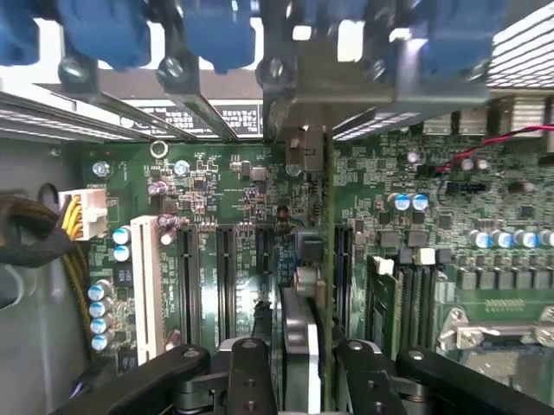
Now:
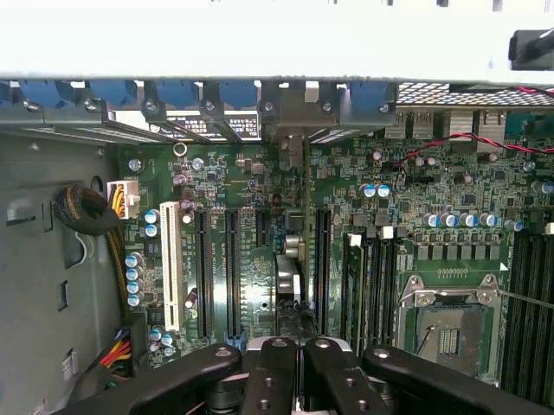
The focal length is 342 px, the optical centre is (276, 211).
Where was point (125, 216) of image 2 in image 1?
[84, 236]
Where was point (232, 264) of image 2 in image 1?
[225, 295]
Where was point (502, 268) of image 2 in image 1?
out of view
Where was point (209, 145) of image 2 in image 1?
[197, 144]
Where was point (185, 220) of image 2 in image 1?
[164, 240]
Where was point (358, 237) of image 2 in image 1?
[390, 263]
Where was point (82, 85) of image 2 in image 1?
out of view
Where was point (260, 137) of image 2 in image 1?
[261, 134]
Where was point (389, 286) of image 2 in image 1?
[426, 322]
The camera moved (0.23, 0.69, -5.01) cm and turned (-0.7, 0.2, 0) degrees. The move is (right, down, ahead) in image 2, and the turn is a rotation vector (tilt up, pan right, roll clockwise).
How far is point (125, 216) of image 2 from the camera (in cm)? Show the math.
Same point in image 1: (84, 236)
Lens distortion: small
With the camera's turn undone = (84, 236) rotated by (0.7, -0.2, 0) degrees = (83, 232)
Shift in x = 83 − 125 = -42 px
Pixels from centre = 83 − 276 = -193 px
Depth = (focal length × move right − pixels from centre × move ahead) / shift = (342 × 0.23 − (-193) × (-5.01)) / (-42) = (78.66 − 966.93) / (-42) = -888.27 / (-42) = 21.1 cm
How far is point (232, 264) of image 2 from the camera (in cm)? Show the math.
Same point in image 1: (225, 295)
Lens distortion: small
With the camera's turn undone = (225, 295) rotated by (0.7, -0.2, 0) degrees = (224, 291)
Shift in y = 291 − 264 = 27 px
Pixels from centre = 291 − 211 = 80 px
Depth = (focal length × move down − pixels from centre × move ahead) / shift = (342 × 0.69 − 80 × (-5.01)) / 27 = (235.98 − (-400.8)) / 27 = 636.78 / 27 = 23.6 cm
